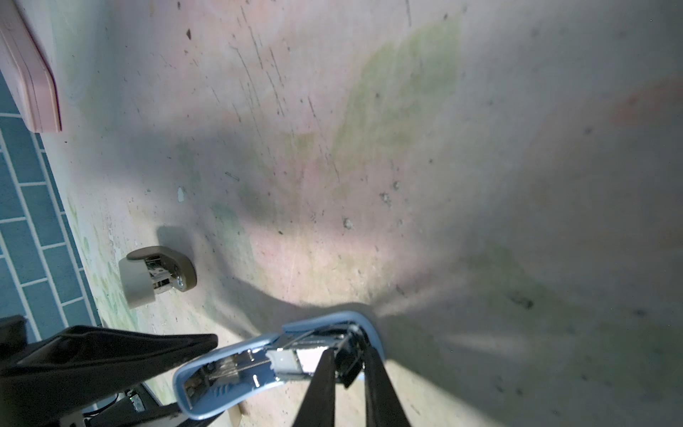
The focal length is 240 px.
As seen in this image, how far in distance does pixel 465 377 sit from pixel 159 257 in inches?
9.15

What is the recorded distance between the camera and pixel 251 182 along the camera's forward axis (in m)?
0.13

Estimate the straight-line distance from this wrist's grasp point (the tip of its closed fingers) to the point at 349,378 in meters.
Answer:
0.008

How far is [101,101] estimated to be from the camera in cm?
22.7

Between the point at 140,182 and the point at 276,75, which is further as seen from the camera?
the point at 140,182

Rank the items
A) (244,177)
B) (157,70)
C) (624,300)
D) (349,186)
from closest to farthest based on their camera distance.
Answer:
(624,300) < (349,186) < (244,177) < (157,70)

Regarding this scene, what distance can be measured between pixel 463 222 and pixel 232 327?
17.3 centimetres

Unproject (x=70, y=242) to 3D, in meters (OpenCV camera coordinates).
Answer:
(-0.619, 0.038, 0.536)

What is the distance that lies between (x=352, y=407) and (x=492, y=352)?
78 mm

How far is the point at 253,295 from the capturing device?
149 mm

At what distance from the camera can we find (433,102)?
0.07 m

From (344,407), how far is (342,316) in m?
0.05

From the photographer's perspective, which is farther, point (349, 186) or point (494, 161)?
point (349, 186)

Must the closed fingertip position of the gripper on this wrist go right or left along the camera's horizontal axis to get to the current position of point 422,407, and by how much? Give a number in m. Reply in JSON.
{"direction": "right", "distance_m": 0.031}

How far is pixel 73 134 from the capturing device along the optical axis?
311mm

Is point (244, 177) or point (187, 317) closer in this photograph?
point (244, 177)

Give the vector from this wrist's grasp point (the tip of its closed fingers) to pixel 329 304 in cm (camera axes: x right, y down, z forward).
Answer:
(-0.7, -1.5, 1.8)

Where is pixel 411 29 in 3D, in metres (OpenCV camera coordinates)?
(0.018, -0.052, 0.069)

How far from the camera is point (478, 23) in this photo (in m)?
0.06

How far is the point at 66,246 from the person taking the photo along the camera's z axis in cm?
53.3

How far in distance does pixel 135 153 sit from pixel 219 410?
20.6 cm

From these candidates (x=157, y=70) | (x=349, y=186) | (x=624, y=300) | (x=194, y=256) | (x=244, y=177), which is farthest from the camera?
(x=194, y=256)

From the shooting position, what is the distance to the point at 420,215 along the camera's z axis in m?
0.08

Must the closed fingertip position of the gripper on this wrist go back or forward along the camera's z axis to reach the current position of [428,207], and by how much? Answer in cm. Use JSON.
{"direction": "back", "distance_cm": 1.7}

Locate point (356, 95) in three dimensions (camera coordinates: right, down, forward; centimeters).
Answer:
(0.3, -4.1, 8.3)

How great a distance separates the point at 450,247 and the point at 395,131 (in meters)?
0.04

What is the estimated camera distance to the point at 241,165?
12.7 cm
